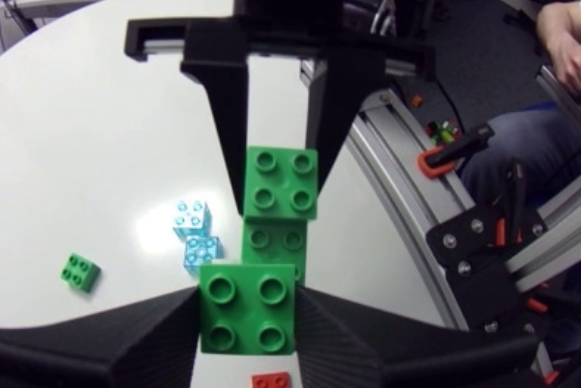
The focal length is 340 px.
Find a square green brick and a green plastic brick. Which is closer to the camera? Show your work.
Square green brick: pixel (275, 239), depth ≈ 15.3 cm
Green plastic brick: pixel (248, 291), depth ≈ 10.3 cm
Compare the depths: 10.3 < 15.3
Answer: green plastic brick
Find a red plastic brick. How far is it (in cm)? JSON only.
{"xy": [270, 384], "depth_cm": 25.6}
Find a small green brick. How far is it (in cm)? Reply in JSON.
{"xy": [80, 272], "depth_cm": 31.1}
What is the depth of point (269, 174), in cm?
14.3
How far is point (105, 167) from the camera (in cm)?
39.7
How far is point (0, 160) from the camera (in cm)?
43.3
